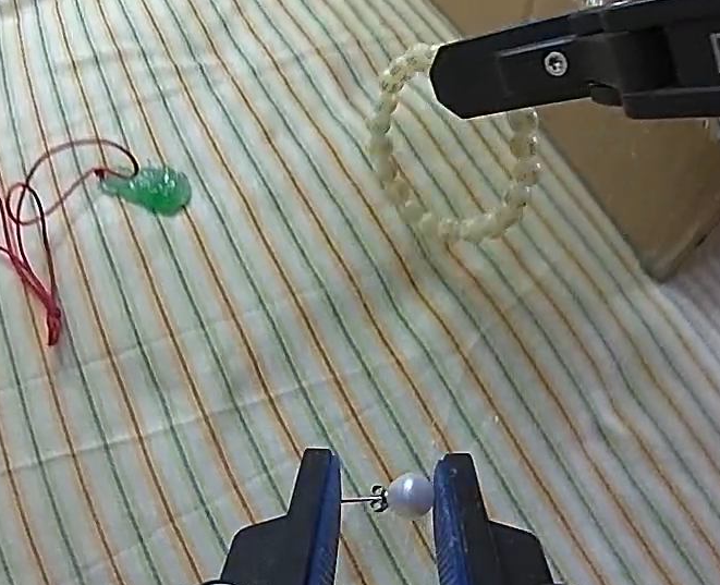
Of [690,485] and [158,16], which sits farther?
[158,16]

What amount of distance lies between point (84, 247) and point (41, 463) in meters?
0.07

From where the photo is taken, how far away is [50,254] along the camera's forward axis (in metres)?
0.19

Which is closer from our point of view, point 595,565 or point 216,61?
point 595,565

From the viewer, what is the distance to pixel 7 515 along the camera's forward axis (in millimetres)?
148

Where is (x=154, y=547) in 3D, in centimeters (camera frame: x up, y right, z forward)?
(-6.2, -5.1, 15.1)

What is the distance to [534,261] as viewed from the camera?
214mm

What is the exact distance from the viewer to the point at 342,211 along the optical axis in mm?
213

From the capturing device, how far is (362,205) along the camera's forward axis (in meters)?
0.22

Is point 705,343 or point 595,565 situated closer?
point 595,565

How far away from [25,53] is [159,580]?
0.21 meters

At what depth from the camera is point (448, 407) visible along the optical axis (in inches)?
7.21

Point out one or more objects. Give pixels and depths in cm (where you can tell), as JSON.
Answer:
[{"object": "red cord", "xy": [49, 314]}, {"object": "cardboard box", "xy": [609, 128], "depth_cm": 21.3}, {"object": "bracelet", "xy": [451, 149]}, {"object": "pearl earring", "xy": [407, 492]}]

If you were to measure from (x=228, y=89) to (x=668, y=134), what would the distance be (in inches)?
6.14

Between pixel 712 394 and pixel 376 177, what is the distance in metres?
0.13

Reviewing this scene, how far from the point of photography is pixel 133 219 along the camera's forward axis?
202 mm

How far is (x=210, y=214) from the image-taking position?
0.680 ft

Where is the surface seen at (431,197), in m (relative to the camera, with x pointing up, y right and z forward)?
(0.032, 0.024, 0.223)
